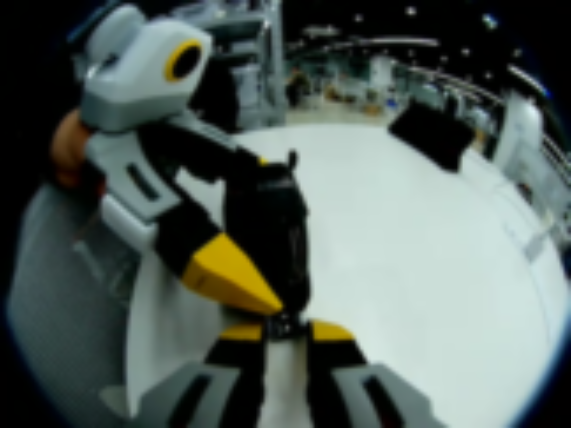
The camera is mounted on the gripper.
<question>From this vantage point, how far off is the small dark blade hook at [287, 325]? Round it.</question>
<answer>about 0.12 metres</answer>
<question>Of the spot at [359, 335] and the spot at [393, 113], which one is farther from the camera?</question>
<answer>the spot at [393, 113]</answer>
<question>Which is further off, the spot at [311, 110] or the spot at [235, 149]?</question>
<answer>the spot at [311, 110]</answer>
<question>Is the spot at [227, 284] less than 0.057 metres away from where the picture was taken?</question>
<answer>no</answer>
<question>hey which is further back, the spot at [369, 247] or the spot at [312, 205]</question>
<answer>the spot at [312, 205]</answer>
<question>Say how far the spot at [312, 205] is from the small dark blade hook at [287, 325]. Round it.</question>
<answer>about 0.14 metres</answer>
